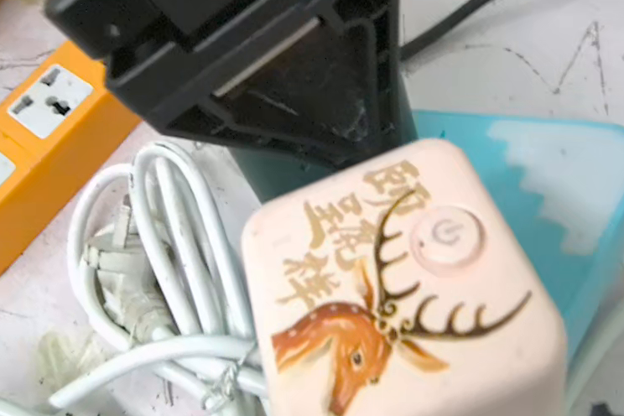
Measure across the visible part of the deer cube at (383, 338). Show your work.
True size ~ 5.2 cm
Edge pixels: (268, 383), (538, 280)
Size in the image = sqrt((538 - 268)**2 + (383 - 280)**2) = 289 px
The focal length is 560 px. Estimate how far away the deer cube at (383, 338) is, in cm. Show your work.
Depth = focal length * true size / size in the image = 560 * 5.2 / 289 = 10.1 cm
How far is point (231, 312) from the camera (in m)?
0.22
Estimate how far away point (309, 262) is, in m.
0.12
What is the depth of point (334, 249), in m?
0.12
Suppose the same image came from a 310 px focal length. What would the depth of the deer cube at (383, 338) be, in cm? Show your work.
Depth = focal length * true size / size in the image = 310 * 5.2 / 289 = 5.6 cm
